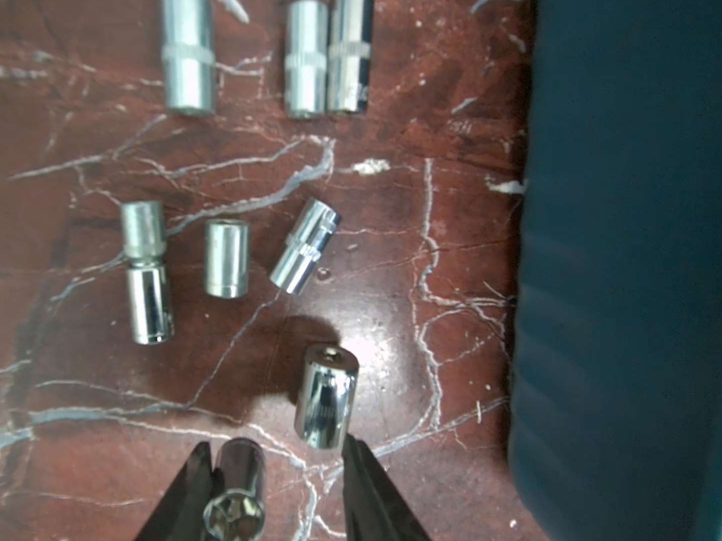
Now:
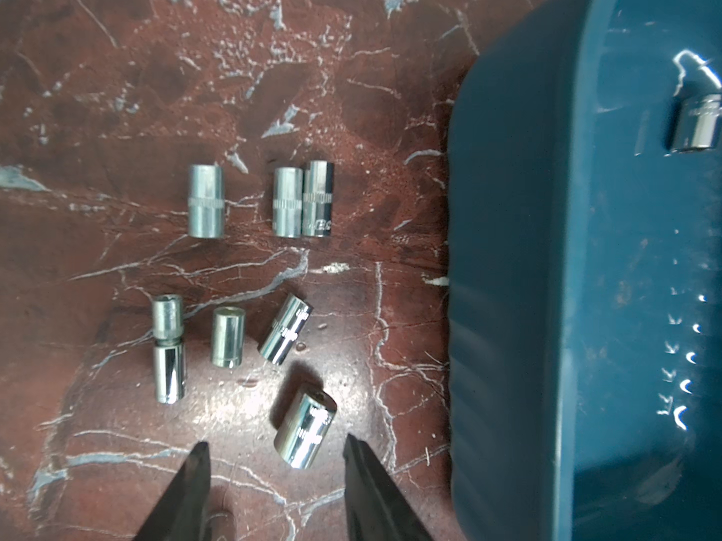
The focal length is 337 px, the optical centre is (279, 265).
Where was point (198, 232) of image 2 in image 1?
[179, 99]
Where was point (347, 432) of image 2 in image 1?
[380, 383]
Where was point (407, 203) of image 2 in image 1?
[472, 72]
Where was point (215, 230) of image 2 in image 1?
[202, 96]
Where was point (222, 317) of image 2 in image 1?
[217, 228]
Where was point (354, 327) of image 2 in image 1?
[393, 249]
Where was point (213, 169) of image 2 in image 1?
out of view
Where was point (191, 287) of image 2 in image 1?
[174, 192]
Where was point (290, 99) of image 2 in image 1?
out of view
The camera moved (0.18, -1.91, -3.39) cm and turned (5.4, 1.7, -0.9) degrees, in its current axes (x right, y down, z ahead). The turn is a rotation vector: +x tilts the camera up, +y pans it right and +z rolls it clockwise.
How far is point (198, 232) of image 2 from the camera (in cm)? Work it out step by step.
In image 1: (179, 99)
Lens distortion: small, but non-square pixels can throw off triangulation
Depth by eye: about 11.7 cm
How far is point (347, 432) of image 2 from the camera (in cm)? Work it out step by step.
In image 1: (380, 383)
Lens distortion: small, but non-square pixels can throw off triangulation
Depth by eye: about 15.1 cm
